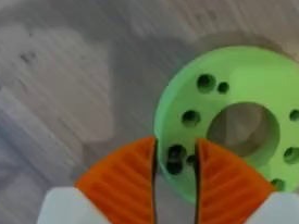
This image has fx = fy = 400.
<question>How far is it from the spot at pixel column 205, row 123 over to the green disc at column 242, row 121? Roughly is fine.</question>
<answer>The distance is about 3 cm.</answer>
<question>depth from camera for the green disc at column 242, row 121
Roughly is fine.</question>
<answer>Roughly 21 cm.</answer>
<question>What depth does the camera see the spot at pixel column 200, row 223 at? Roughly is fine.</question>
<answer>14 cm, roughly.</answer>
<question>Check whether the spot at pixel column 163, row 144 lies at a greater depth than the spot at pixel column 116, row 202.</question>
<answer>yes</answer>
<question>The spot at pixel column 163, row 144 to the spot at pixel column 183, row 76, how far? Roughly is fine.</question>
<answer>Roughly 4 cm.</answer>
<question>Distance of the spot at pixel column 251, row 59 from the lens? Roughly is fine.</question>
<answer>The depth is 19 cm.</answer>
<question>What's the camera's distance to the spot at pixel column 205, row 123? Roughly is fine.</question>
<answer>It's 19 cm away.</answer>
